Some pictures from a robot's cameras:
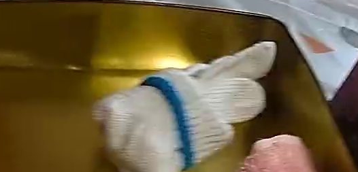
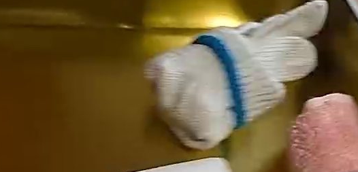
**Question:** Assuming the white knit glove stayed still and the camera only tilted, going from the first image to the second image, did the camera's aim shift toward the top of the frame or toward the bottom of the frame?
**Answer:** toward the bottom of the frame

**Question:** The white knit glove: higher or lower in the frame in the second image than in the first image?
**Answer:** higher

